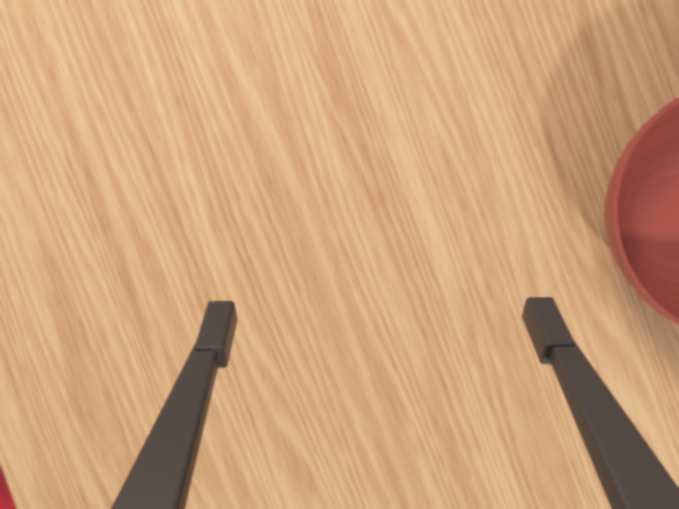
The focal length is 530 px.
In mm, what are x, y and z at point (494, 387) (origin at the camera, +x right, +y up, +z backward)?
(112, -96, -384)

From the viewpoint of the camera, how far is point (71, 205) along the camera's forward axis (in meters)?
0.383

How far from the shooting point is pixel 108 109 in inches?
15.13

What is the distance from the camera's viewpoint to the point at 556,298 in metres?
0.385

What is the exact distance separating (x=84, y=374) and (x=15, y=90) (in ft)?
0.689

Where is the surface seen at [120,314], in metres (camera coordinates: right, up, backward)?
(-0.157, -0.043, -0.383)

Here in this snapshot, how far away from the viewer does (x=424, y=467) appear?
15.09 inches

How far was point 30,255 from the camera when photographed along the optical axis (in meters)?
0.383

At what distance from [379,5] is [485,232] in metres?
0.181

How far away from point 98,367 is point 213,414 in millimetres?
89

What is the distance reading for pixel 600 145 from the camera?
38.6 cm

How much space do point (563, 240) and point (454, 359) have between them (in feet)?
0.383

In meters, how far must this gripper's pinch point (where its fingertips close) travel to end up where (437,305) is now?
0.243

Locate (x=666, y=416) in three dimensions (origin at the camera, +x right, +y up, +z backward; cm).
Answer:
(23.6, -11.7, -38.5)

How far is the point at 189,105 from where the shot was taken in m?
0.385

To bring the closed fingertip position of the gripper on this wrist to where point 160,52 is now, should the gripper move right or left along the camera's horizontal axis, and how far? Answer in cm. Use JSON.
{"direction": "left", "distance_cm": 14.0}

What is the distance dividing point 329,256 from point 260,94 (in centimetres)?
12.7

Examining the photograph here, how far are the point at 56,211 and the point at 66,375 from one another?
0.118m

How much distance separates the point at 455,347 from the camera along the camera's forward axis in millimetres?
384

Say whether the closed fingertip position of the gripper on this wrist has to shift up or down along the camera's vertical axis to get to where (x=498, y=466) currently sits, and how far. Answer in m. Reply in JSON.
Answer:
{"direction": "down", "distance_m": 0.137}

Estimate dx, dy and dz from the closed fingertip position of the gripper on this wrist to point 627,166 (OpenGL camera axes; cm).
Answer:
(18.5, 7.5, -21.5)

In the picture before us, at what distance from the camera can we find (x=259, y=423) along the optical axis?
38.3 centimetres
